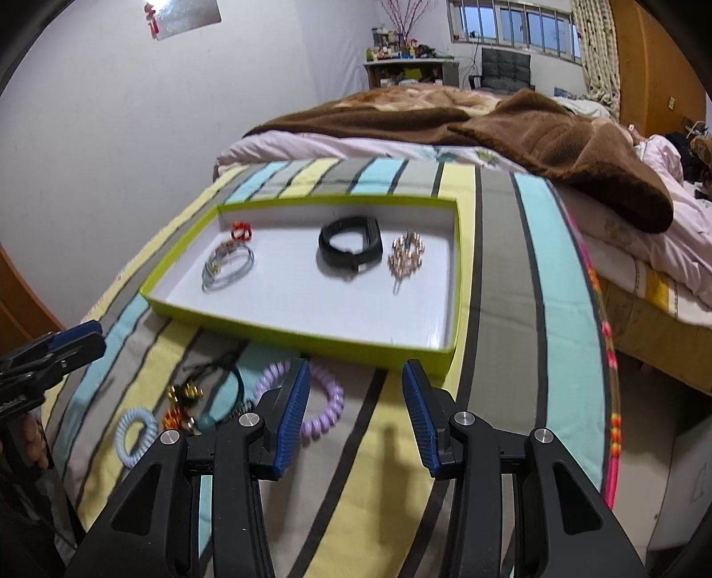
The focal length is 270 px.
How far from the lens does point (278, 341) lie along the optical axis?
171 millimetres

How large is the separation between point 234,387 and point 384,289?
0.129 m

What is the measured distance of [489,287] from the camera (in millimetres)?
190

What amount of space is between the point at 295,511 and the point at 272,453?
0.084m

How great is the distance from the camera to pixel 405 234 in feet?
0.787

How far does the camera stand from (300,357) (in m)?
0.178

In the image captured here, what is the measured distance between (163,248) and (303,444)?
346 mm

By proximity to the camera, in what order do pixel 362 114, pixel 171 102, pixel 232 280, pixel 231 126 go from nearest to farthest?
1. pixel 232 280
2. pixel 362 114
3. pixel 171 102
4. pixel 231 126

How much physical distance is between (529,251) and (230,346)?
26.3 centimetres

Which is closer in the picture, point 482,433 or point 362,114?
point 482,433

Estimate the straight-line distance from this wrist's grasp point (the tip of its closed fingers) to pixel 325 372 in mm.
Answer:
39

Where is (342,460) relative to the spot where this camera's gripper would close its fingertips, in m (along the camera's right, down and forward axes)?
(-0.007, 0.051, 0.001)

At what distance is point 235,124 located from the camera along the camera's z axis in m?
1.181

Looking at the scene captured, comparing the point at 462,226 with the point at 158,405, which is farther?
the point at 462,226

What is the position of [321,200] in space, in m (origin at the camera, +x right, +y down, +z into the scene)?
(-0.032, -0.097, 0.258)

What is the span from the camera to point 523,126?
446 mm

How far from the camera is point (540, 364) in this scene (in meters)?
0.141

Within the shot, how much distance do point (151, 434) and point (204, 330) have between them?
0.101 metres

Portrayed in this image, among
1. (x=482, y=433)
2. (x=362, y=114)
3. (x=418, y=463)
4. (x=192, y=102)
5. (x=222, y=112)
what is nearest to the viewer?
(x=482, y=433)

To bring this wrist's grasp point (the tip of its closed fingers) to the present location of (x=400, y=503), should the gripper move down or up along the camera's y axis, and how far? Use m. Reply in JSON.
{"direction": "down", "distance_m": 0.067}

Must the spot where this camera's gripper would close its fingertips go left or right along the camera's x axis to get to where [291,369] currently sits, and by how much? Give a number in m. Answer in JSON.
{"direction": "left", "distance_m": 0.027}

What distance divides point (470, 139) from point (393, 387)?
553mm

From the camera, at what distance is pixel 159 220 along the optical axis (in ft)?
3.443

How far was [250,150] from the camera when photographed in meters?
0.639

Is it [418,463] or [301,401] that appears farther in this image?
[418,463]

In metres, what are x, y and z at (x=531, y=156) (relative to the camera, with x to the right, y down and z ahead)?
(0.361, -0.290, 0.413)

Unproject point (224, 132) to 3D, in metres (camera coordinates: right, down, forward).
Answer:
(-0.694, -0.891, 1.152)
